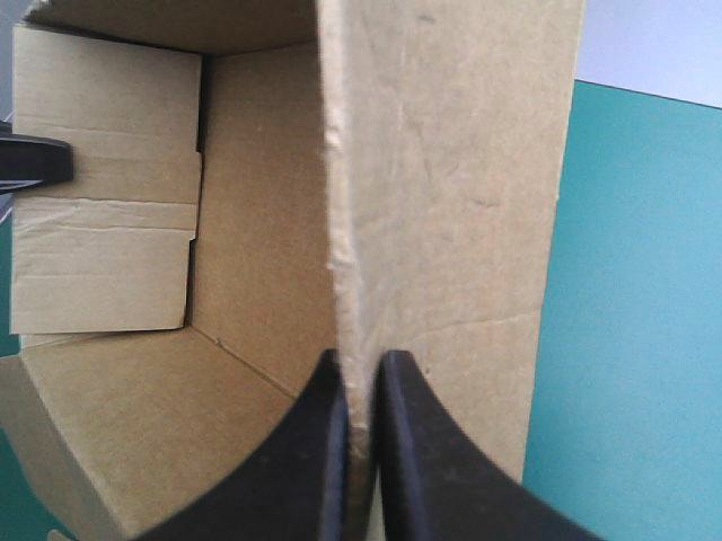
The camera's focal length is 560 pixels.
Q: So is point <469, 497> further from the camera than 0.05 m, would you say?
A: yes
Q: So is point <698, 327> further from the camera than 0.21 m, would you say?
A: yes
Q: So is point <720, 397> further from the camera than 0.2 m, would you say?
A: yes
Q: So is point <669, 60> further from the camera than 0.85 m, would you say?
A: no
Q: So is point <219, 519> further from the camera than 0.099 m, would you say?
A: no
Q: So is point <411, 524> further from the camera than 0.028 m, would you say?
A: yes
